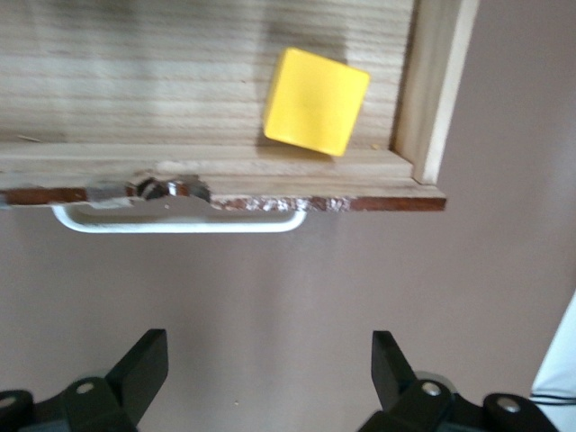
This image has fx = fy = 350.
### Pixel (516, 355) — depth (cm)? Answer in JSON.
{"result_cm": 53.8}

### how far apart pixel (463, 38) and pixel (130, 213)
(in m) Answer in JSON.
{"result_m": 0.233}

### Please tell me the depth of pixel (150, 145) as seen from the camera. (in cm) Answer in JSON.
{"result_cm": 23.9}

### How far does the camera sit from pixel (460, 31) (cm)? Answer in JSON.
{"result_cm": 18.7}

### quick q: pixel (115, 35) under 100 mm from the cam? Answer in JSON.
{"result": false}

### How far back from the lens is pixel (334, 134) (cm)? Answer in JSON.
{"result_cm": 20.5}

